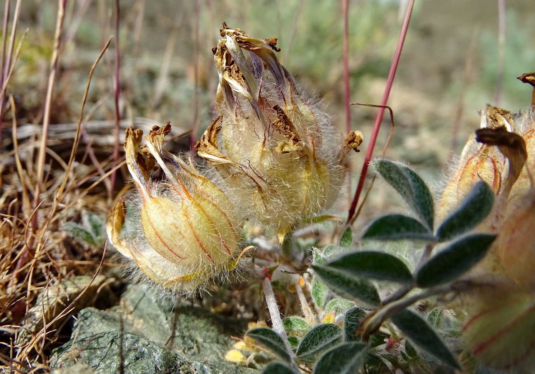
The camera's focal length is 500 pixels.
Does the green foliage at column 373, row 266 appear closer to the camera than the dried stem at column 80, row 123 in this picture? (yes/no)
Yes
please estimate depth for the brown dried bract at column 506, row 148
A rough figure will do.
Depth: 7 cm.
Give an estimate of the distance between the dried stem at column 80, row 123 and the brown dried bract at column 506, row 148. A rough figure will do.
Around 8 cm, point to point.
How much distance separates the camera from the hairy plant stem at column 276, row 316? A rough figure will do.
Roughly 8 cm.
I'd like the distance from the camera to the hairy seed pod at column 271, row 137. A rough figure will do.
About 9 cm.
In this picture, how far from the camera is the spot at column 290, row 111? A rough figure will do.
Approximately 9 cm.
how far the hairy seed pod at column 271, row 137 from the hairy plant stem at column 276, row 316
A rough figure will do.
About 3 cm.
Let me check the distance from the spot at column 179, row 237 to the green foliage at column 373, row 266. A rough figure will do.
3 cm or so.
